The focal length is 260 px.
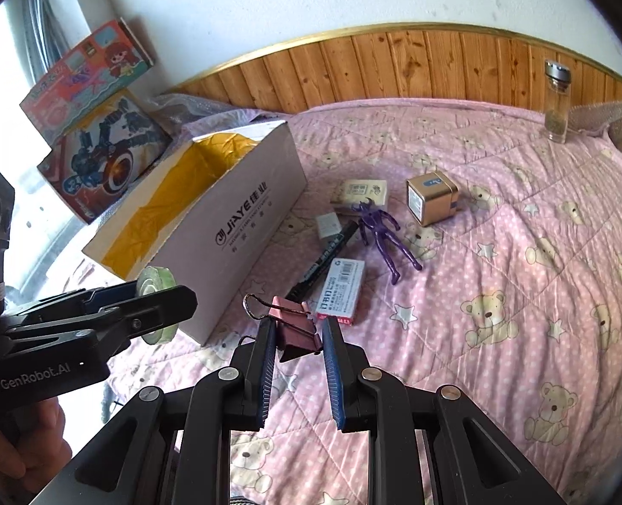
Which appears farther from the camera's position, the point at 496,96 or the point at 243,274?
the point at 496,96

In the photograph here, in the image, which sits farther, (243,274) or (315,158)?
(315,158)

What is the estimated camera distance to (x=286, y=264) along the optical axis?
0.32 metres

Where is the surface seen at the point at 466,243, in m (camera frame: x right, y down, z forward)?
(0.183, -0.011, 0.270)

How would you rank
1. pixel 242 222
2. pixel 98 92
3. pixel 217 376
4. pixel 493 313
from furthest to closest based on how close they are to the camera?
pixel 98 92, pixel 242 222, pixel 493 313, pixel 217 376

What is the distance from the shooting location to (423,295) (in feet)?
0.80

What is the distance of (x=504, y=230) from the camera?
26.2 centimetres

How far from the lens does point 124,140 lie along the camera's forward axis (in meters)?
0.69

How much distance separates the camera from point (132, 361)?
0.900ft

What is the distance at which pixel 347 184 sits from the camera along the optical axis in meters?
0.36

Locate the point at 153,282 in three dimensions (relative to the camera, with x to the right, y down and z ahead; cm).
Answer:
(-9.4, 1.8, 13.8)

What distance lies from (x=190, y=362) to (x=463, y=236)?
1.150 feet

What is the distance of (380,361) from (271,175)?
25.7 centimetres

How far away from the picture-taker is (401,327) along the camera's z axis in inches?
9.14

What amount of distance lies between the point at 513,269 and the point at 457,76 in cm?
52.7

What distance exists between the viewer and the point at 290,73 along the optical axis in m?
0.63

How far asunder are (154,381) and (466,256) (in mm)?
392

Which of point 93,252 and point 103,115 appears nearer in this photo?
point 93,252

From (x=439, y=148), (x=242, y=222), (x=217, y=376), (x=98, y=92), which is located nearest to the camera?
(x=217, y=376)

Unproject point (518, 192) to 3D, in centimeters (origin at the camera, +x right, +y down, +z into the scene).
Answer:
(30.8, -8.9, 29.3)

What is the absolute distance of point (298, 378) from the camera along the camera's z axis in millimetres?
224

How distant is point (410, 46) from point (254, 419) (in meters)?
0.72

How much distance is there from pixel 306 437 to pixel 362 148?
0.47 metres
